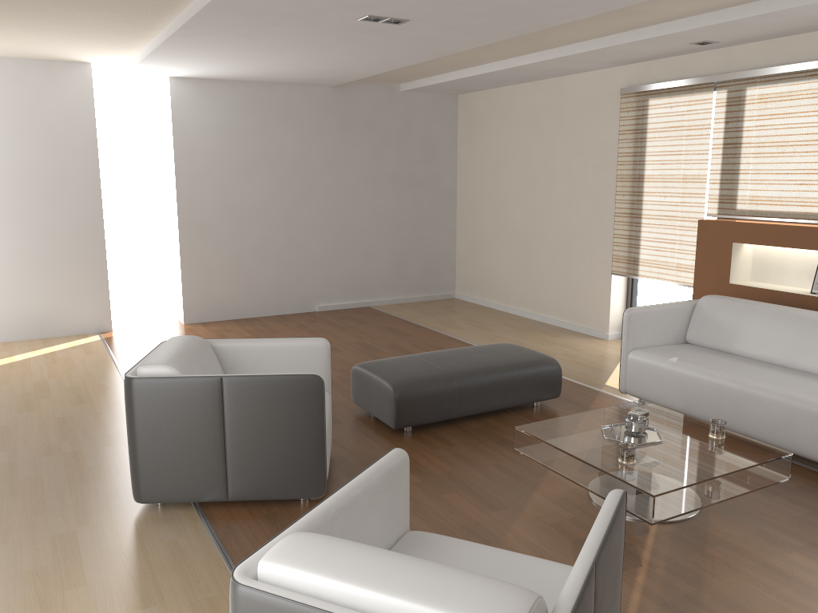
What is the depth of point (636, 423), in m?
3.472
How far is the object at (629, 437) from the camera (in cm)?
347.0
